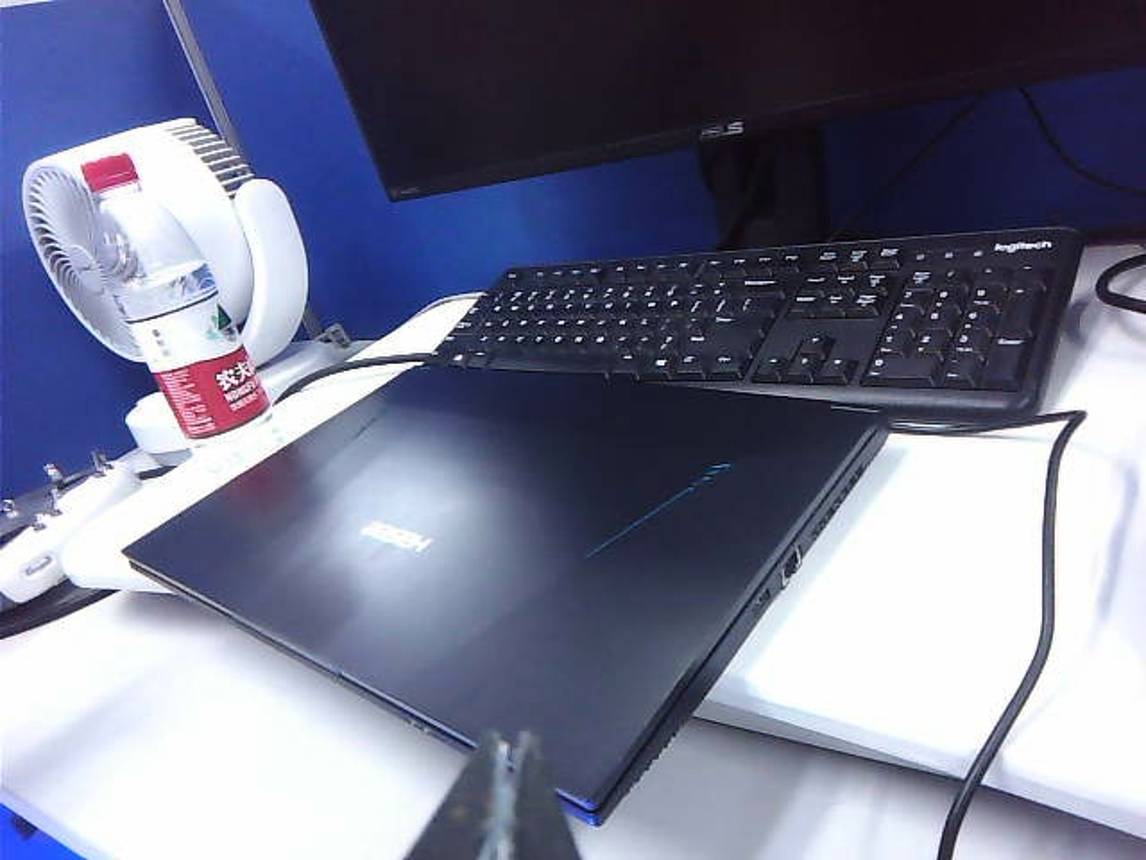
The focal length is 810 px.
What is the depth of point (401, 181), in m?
0.674
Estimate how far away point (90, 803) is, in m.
0.403
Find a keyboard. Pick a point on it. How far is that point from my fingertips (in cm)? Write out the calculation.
Where the fingertips would meet: at (507, 744), depth ≈ 9.6 cm
Keyboard: at (921, 326), depth ≈ 45.2 cm
Ahead = object depth - fingertip depth = 45.2 - 9.6 = 35.6 cm
Right of the fingertips ≈ 19.6 cm
Down from the fingertips ≈ -9.3 cm
Straight-line distance = √(ahead² + right² + down²) = √(35.6² + 19.6² + (-9.3)²) = 41.7 cm
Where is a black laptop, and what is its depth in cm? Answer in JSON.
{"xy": [507, 554], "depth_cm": 36.6}
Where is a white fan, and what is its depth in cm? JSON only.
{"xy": [237, 215], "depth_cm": 73.1}
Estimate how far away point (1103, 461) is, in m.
0.354
